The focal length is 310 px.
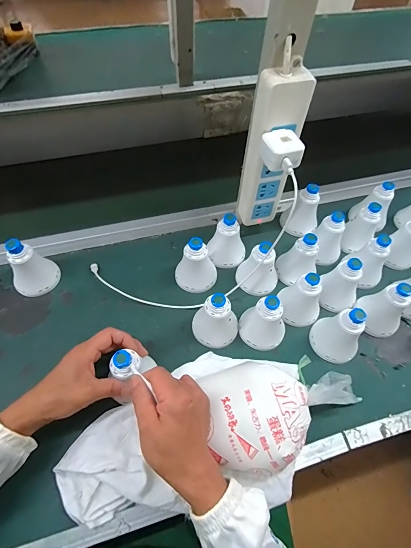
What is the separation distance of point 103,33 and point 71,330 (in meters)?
0.98

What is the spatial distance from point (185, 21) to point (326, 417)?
853 mm

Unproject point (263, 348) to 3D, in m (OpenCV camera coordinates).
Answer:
(0.080, 0.102, 0.428)

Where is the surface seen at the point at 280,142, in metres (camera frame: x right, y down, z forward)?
(0.087, -0.152, 0.359)

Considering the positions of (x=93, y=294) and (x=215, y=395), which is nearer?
(x=215, y=395)

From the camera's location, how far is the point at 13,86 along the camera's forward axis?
796 millimetres

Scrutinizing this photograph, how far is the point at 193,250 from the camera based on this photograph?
434 millimetres

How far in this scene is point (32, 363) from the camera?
418mm

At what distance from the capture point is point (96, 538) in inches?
12.50

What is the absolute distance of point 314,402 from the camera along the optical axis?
1.155 feet

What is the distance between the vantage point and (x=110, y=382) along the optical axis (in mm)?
343

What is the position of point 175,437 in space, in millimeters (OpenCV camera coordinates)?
(-26, 145, 276)

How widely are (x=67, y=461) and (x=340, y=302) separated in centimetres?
40.7

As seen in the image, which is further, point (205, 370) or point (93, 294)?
point (93, 294)

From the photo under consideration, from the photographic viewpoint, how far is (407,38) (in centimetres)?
118.3

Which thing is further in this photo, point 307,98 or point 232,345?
point 232,345

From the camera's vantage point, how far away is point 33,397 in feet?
1.03

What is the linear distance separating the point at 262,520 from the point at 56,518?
217 millimetres

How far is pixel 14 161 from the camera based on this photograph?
64.3 centimetres

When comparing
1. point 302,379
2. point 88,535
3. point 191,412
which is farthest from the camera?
point 302,379

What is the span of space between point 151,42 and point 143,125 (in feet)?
1.81

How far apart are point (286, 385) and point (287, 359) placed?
0.10 metres

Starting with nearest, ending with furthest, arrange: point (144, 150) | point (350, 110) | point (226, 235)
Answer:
point (226, 235)
point (144, 150)
point (350, 110)
